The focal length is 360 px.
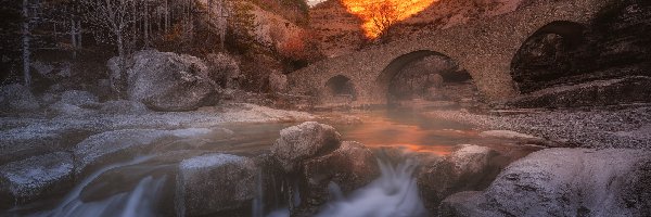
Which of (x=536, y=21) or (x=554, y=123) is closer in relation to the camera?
(x=554, y=123)

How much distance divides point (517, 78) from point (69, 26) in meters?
23.2

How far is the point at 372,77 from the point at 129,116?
1518 centimetres

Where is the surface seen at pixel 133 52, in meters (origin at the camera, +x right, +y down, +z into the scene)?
(-9.13, -2.67, 17.23)

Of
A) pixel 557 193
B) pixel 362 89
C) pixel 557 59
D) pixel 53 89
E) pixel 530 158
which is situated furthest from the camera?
pixel 362 89

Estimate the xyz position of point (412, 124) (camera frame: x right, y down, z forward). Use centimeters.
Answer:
(358, 65, 1482)

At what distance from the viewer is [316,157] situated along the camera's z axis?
674 centimetres

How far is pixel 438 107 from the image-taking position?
78.9 feet

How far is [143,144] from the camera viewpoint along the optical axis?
25.0 feet

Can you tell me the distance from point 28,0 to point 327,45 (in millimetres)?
27074

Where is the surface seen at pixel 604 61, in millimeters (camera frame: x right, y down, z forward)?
(12046, -2035, 15578)

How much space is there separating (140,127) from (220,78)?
9.72 metres

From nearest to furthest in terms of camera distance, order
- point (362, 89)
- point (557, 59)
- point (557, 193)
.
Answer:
1. point (557, 193)
2. point (557, 59)
3. point (362, 89)

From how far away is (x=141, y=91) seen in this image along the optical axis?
13.5 m

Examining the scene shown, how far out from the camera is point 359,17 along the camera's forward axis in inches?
1592

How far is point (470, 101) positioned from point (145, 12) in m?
19.7

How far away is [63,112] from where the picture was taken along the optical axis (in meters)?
11.8

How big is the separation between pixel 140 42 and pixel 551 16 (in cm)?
1984

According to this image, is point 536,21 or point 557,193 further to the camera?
point 536,21

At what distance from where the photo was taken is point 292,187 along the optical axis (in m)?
6.61

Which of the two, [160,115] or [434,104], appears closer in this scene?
[160,115]

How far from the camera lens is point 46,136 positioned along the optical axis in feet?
27.7

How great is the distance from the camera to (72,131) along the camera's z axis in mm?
9203
